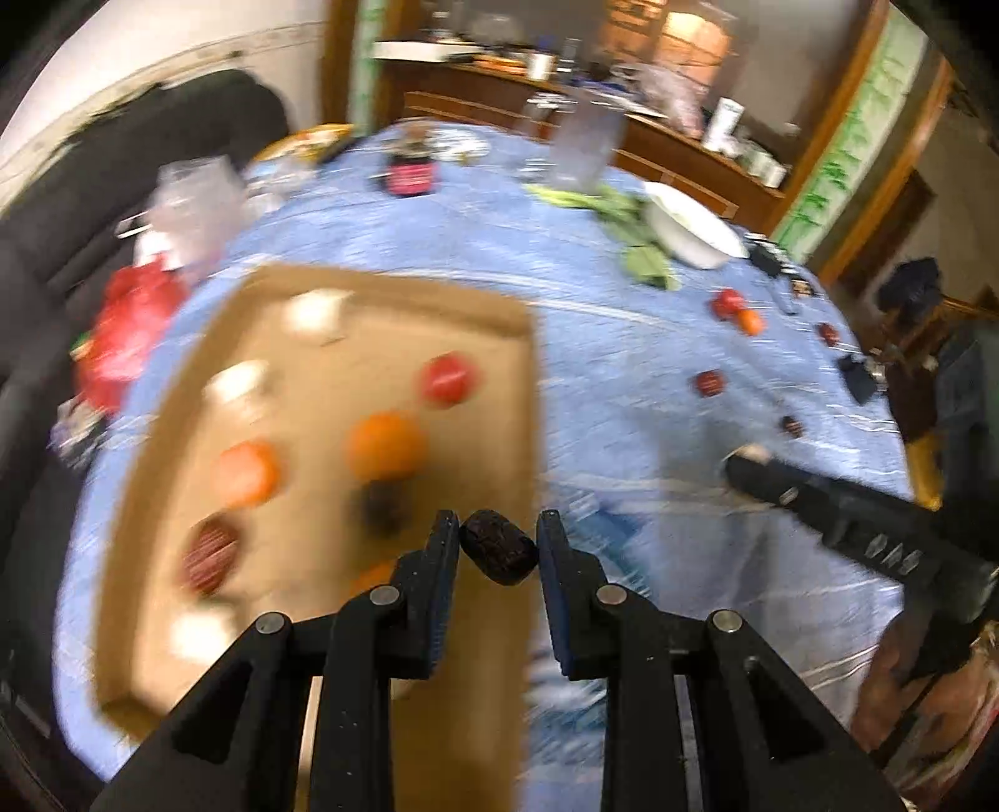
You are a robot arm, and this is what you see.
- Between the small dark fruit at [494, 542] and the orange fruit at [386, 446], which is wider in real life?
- the orange fruit
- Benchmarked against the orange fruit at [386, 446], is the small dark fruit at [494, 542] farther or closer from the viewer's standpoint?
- closer
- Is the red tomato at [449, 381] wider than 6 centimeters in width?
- no
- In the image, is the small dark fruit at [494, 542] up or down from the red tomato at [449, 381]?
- down
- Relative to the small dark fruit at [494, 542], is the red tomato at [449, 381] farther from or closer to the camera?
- farther
